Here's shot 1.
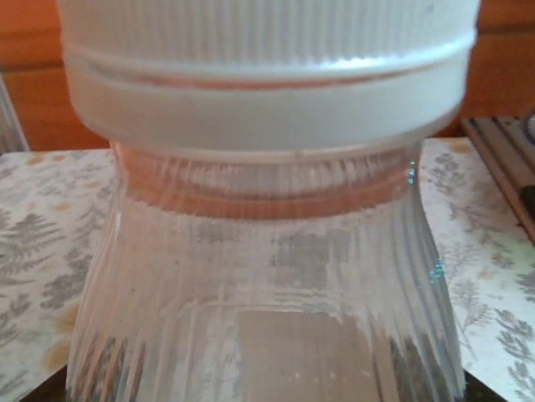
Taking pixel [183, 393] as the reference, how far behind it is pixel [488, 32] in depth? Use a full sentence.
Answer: The depth of pixel [488, 32] exceeds that of pixel [183, 393] by 53.3 cm.
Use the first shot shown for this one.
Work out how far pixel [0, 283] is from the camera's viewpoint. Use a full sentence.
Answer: Pixel [0, 283] is at a depth of 42.2 cm.
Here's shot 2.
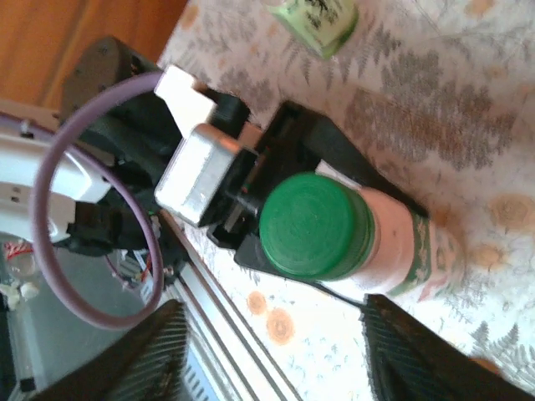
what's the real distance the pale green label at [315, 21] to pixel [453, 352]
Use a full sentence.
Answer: The actual distance between the pale green label at [315, 21] and pixel [453, 352] is close to 30.3 cm.
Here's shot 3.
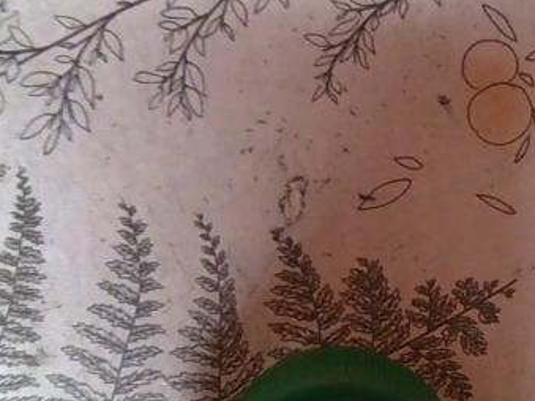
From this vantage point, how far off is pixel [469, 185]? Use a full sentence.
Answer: The camera is separated from pixel [469, 185] by 9.6 cm.
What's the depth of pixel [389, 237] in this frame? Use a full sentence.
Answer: The distance from the camera to pixel [389, 237] is 9.9 cm.
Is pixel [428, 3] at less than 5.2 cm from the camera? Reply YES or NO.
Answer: NO
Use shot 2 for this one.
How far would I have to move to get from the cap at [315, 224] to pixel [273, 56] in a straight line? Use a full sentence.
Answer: The actual distance between the cap at [315, 224] and pixel [273, 56] is close to 37.6 cm.
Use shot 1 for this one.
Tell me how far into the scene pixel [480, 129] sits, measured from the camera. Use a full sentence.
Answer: The picture puts pixel [480, 129] at a depth of 61.8 cm.
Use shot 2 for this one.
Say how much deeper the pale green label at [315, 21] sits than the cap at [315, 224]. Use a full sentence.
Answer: The depth of the pale green label at [315, 21] minus the depth of the cap at [315, 224] comes out to 18.1 cm.
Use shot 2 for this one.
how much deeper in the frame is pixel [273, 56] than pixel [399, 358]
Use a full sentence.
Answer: Behind pixel [399, 358], at a greater camera distance, sits pixel [273, 56], by 35.9 cm.
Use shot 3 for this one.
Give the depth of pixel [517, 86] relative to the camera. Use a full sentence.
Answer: From where the picture was taken, pixel [517, 86] is about 9.4 cm away.
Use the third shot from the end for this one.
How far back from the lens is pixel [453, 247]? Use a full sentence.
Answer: Pixel [453, 247] sits 41.2 cm from the camera.
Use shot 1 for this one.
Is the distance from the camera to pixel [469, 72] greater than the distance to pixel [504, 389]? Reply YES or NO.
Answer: YES
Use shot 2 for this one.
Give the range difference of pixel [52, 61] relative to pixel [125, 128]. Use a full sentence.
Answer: The range offset of pixel [52, 61] beyond pixel [125, 128] is 35.6 cm.
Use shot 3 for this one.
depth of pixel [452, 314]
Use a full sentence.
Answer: The distance from the camera to pixel [452, 314] is 9.8 cm.
